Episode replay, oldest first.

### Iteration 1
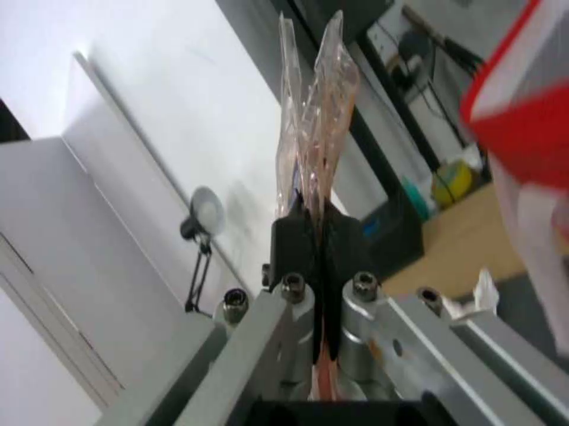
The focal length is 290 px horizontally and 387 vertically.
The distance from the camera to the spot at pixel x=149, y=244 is 1.28 m.

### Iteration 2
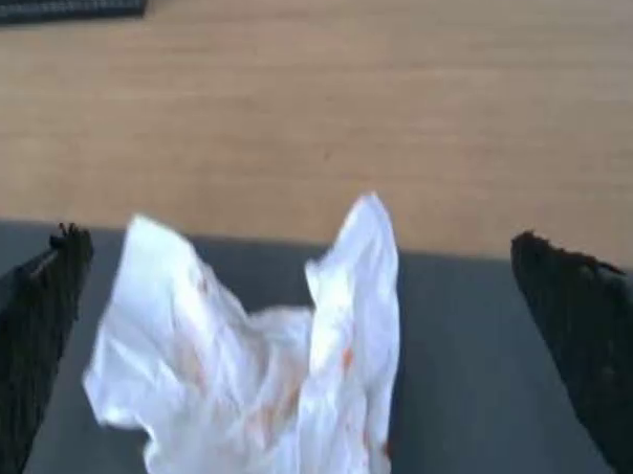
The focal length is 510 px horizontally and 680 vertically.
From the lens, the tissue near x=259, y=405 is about 0.16 m away.

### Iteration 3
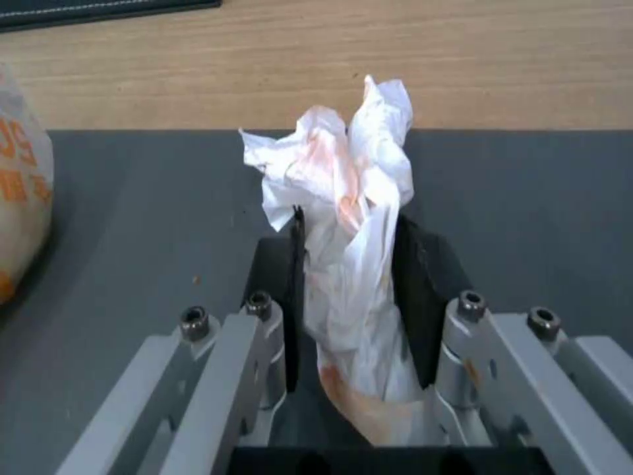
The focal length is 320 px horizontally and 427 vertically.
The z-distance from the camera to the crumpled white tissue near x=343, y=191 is 0.12 m.

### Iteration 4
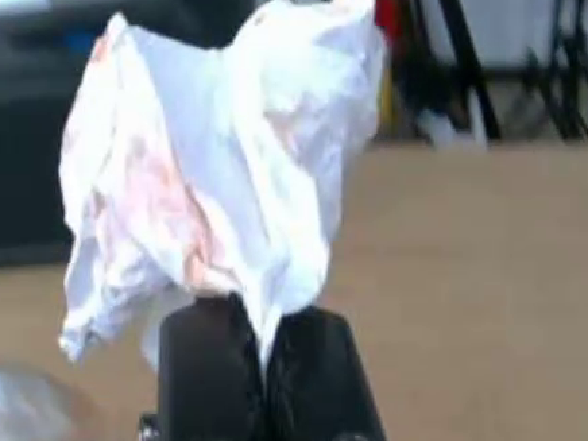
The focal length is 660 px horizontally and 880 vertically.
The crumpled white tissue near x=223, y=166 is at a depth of 0.13 m.
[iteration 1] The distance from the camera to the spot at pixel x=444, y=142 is 1.72 m.
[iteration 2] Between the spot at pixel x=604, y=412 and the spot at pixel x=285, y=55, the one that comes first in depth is the spot at pixel x=604, y=412.
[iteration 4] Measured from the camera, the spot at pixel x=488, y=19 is 2.60 m away.
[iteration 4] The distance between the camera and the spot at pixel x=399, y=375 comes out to 0.32 m.
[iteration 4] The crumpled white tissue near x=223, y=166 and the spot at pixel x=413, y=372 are 0.21 m apart.
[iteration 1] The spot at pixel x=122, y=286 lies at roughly 1.17 m from the camera.
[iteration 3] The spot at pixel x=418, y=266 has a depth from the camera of 0.10 m.
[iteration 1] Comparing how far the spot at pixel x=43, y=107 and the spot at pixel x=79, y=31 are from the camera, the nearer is the spot at pixel x=79, y=31.
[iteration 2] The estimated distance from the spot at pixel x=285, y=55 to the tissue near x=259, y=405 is 0.17 m.
